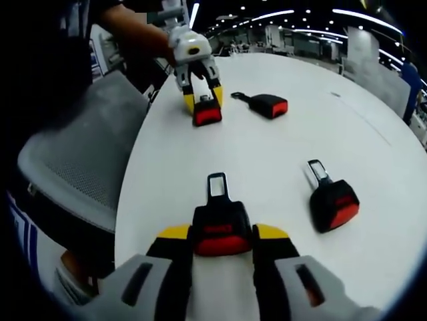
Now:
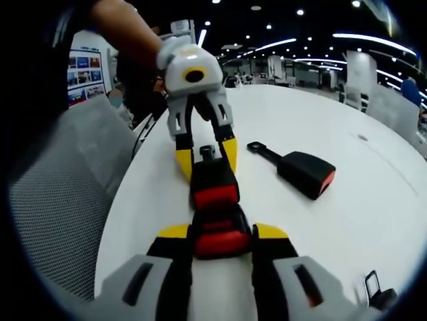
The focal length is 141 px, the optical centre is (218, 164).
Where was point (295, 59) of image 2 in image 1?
[294, 29]
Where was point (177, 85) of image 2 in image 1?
[183, 56]
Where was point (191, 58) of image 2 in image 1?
[191, 41]
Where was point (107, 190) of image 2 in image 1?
[130, 133]
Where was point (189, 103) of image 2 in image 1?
[189, 67]
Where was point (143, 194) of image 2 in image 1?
[160, 127]
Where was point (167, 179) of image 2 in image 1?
[177, 117]
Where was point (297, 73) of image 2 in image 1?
[297, 43]
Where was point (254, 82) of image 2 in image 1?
[251, 50]
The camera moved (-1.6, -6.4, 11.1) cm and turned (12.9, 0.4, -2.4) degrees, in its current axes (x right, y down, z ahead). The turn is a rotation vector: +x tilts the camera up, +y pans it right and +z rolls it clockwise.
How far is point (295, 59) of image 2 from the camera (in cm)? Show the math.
Match in image 1: (294, 29)
Lens distortion: too large to triangulate
Estimated depth ~ 393.7 cm
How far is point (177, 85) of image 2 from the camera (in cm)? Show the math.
Match in image 1: (183, 56)
Lens distortion: too large to triangulate
Estimated depth ~ 15.4 cm
